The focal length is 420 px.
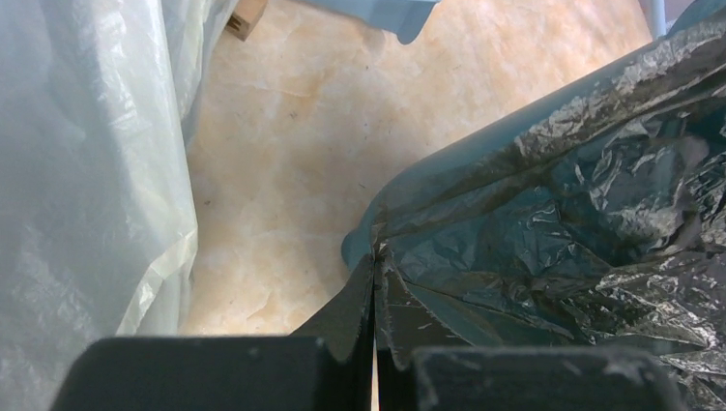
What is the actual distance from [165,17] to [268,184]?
181 millimetres

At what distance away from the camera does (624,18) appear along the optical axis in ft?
1.86

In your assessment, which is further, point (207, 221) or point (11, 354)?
point (207, 221)

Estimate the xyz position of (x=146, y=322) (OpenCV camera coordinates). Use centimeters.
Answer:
(-9.7, 5.2, 18.7)

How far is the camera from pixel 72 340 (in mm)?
160

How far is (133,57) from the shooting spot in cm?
14.8

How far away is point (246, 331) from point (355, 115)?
203mm

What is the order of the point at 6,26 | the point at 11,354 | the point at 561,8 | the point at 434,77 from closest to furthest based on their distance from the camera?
the point at 6,26 < the point at 11,354 < the point at 434,77 < the point at 561,8

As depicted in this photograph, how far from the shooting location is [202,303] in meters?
0.31

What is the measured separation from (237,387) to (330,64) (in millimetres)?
369

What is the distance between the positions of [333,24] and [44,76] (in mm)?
283

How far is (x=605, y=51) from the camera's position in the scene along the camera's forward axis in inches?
21.31

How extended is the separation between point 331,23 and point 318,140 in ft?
0.36

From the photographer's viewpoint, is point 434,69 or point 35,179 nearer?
point 35,179

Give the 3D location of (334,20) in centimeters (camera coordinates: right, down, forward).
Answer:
(-2.5, -16.7, 37.9)

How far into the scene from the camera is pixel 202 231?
1.032 ft

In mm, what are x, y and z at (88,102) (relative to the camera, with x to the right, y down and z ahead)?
(-95, -36, 147)

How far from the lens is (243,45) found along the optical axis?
34.2 centimetres

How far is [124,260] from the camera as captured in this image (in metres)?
0.17

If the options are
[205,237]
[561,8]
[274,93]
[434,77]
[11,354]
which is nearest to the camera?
[11,354]

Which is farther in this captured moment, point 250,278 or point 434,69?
point 434,69

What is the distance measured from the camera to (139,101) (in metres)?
0.15

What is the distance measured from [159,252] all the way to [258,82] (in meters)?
0.20
